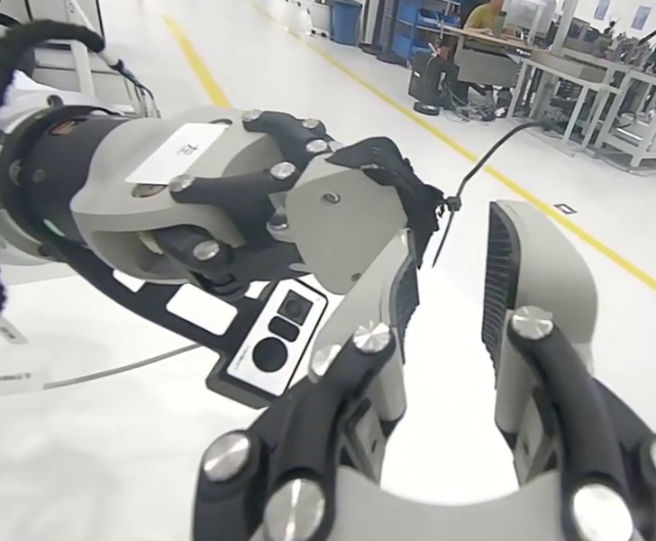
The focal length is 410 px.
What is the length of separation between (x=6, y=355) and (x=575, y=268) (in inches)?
17.82

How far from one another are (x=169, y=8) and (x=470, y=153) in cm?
404.7

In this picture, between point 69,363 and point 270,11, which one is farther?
point 270,11

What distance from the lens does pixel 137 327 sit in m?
0.45

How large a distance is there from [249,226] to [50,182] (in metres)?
0.08

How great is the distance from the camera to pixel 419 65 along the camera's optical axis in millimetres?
3569

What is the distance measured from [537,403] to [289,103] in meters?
3.34

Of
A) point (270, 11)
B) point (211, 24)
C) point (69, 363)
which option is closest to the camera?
point (69, 363)

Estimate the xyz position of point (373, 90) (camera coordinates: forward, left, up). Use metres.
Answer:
(3.768, -0.452, 1.740)

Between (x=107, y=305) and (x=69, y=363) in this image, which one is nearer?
(x=69, y=363)

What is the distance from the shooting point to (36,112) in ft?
0.64

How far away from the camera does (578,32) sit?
340.4 cm

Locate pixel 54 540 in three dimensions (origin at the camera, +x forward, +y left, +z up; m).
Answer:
(0.315, 0.148, -0.156)

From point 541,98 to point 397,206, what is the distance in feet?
14.53

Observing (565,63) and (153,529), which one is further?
(565,63)

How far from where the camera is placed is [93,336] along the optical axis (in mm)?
441

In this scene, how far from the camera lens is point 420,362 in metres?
0.43

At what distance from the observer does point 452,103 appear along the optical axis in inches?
139.73

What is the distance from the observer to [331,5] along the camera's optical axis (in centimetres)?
479.3

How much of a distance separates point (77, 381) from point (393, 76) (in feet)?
15.02

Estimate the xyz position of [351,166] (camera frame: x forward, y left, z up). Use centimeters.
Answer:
(12.5, -0.9, 3.2)

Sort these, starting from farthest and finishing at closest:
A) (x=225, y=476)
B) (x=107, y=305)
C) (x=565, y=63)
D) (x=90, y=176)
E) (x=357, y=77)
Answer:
(x=357, y=77) → (x=565, y=63) → (x=107, y=305) → (x=90, y=176) → (x=225, y=476)

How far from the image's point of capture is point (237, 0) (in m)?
5.90
